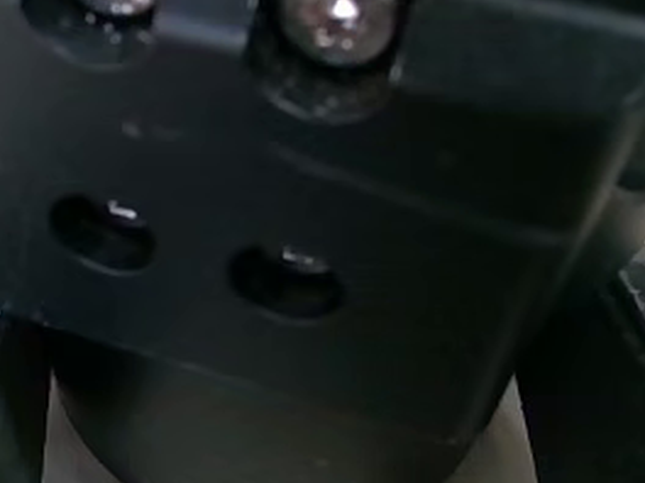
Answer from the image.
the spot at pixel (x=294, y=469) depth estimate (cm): 7.6
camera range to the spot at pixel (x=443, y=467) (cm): 8.4
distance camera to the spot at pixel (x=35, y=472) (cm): 7.7
